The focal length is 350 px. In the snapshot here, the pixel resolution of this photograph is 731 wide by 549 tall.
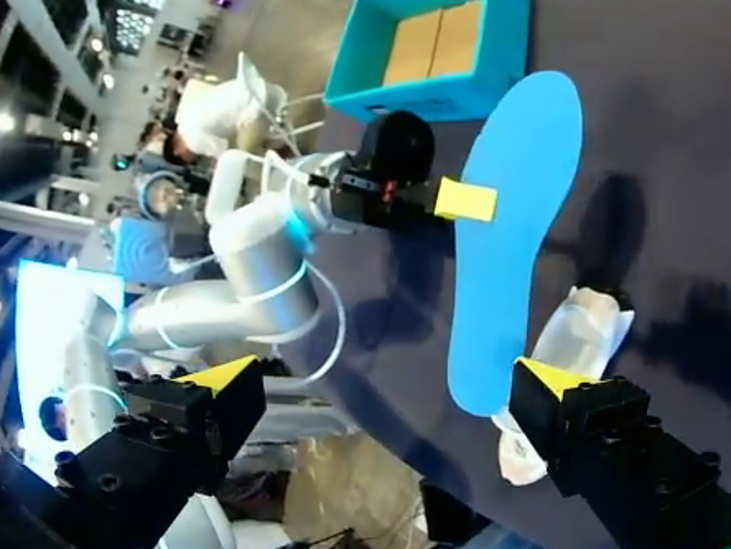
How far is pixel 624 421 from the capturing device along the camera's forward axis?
0.203 feet

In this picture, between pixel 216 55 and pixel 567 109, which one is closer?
pixel 567 109

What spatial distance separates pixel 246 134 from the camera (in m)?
2.002

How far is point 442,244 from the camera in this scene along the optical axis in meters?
0.576

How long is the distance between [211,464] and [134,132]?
291.63 inches

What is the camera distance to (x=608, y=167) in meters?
0.365

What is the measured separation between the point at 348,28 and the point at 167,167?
111.22 inches

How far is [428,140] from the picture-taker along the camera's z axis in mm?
308

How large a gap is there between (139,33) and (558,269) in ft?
26.078

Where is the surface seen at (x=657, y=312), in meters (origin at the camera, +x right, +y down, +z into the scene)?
(0.354, 0.059, 0.312)

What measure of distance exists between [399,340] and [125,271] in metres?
2.935

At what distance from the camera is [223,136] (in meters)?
1.990

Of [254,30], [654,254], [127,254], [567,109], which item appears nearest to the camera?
[567,109]

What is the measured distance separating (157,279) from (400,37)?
2.928m

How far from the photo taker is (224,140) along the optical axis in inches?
78.51

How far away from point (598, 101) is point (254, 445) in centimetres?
260.1

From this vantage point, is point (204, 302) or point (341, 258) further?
point (341, 258)

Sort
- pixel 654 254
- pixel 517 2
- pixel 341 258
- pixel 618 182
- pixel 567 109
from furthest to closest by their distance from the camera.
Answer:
pixel 341 258 → pixel 517 2 → pixel 618 182 → pixel 654 254 → pixel 567 109

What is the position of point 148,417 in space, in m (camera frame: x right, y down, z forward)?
(-0.056, 0.038, 0.072)

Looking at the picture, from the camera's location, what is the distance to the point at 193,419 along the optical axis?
0.074 meters

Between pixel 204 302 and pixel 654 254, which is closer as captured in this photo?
pixel 654 254

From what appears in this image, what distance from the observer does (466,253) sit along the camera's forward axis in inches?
9.34

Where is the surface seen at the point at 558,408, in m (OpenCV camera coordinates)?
(0.050, 0.037, 0.077)
